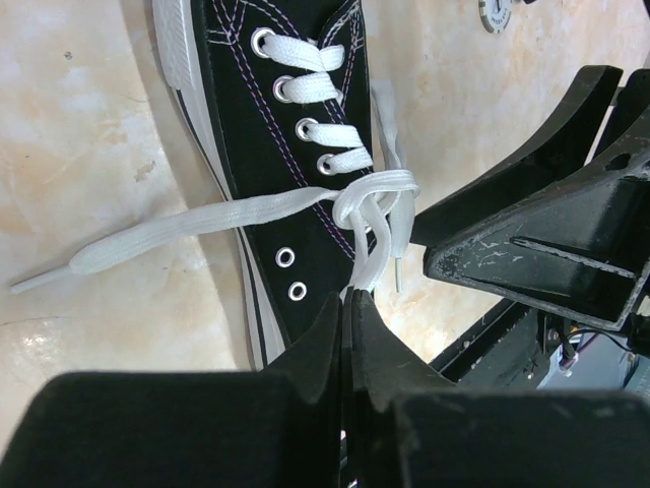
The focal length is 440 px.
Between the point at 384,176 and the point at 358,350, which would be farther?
the point at 384,176

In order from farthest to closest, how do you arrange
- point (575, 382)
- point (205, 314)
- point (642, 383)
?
point (642, 383), point (575, 382), point (205, 314)

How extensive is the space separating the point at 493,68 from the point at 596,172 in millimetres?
194

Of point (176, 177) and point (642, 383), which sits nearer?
point (176, 177)

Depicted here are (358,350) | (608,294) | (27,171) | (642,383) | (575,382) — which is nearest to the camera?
(358,350)

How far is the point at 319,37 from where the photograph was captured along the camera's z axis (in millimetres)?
169

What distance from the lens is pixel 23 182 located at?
150mm

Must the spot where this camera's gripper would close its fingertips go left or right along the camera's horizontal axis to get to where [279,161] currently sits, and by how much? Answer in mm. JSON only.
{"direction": "left", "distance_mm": 26}

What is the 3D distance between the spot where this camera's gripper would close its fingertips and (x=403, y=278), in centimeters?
15.8

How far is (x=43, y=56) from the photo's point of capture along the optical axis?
0.146m

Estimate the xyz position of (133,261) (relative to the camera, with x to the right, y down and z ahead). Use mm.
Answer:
(-76, 7, 178)

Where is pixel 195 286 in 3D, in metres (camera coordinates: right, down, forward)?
(-0.057, 0.019, 0.198)

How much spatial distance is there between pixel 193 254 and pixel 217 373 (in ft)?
0.548

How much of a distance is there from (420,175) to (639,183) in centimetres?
14.3

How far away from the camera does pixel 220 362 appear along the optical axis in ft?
0.707

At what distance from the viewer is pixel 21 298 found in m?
0.156

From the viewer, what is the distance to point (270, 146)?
6.72 inches

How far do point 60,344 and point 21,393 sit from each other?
2.0cm

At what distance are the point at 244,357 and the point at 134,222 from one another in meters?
0.088

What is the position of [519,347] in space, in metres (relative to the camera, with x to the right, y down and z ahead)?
(0.207, 0.109, 0.452)

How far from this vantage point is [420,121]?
0.277 meters

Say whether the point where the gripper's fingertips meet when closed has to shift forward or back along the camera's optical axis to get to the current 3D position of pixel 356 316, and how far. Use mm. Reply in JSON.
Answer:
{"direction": "back", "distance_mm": 32}

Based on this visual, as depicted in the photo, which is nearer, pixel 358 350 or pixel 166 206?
pixel 358 350

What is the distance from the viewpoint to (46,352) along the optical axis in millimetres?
165

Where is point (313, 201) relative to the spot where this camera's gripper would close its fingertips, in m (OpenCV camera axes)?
(-0.013, -0.037, 0.033)

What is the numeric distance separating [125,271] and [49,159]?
0.049 meters

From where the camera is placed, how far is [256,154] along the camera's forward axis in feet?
0.557
